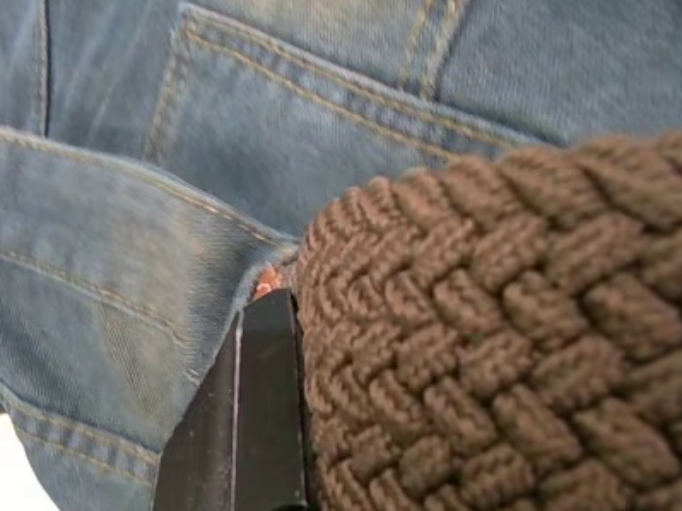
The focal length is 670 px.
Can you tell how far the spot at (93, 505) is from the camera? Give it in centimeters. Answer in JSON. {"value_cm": 18.1}
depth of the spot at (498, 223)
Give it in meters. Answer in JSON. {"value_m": 0.062}
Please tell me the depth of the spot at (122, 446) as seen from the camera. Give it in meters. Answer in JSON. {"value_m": 0.177}
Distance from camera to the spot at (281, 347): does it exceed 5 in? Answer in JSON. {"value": false}
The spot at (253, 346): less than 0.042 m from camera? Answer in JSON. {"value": false}
